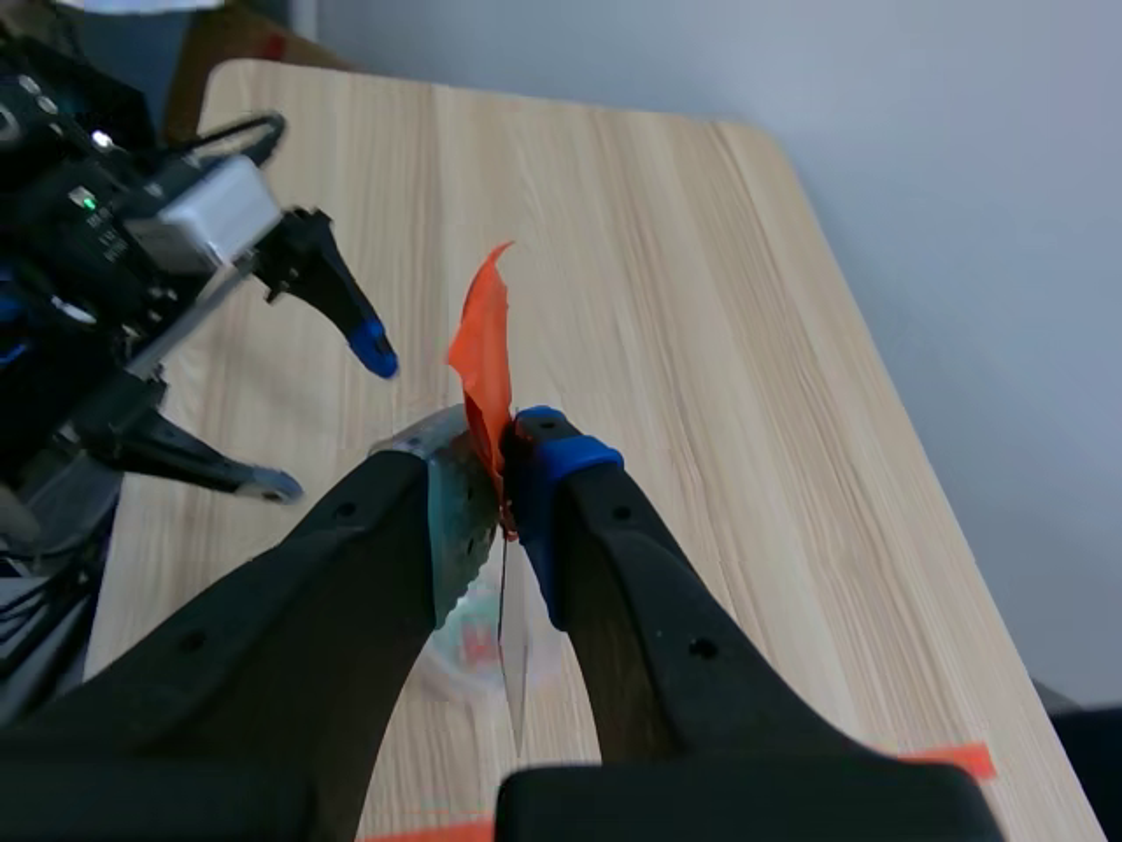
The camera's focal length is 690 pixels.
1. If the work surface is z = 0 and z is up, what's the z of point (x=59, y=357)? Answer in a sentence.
Its height is 0.152 m.
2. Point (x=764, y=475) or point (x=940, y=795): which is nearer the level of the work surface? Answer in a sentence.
Point (x=764, y=475) is lower.
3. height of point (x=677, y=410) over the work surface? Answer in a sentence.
It's 0.000 m up.
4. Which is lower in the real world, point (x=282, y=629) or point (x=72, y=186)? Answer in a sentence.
Point (x=72, y=186) is lower.
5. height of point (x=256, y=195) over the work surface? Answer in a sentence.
Its height is 0.226 m.
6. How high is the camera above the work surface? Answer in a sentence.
The camera is at 0.421 m.
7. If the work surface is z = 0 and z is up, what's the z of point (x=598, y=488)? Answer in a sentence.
It's 0.336 m up.
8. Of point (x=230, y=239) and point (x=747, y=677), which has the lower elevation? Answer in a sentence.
It's point (x=230, y=239).
